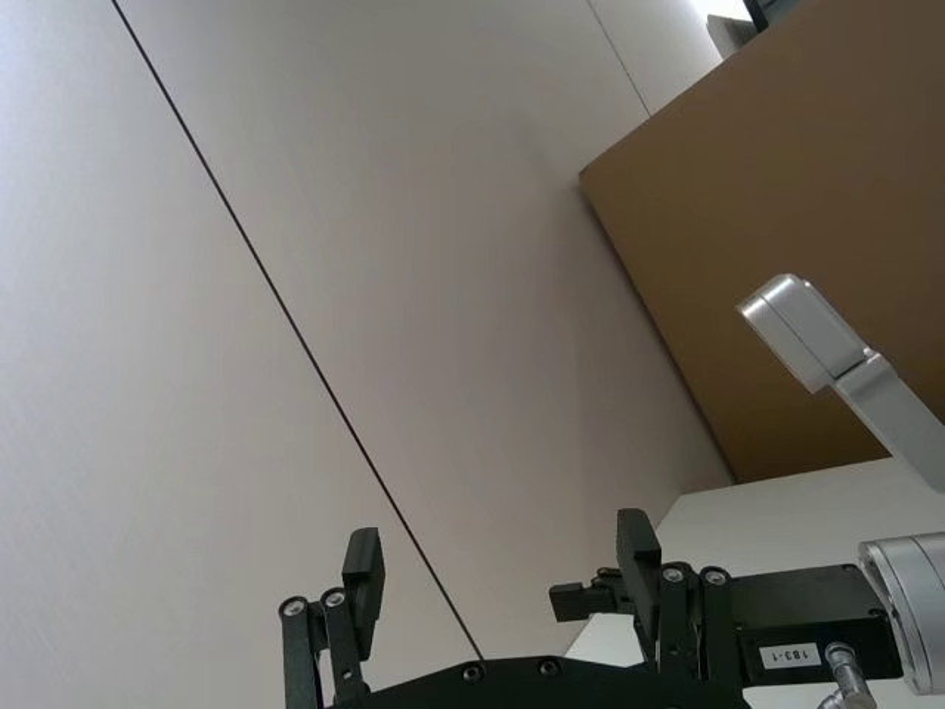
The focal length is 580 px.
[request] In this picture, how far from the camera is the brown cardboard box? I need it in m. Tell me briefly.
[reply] About 0.692 m.
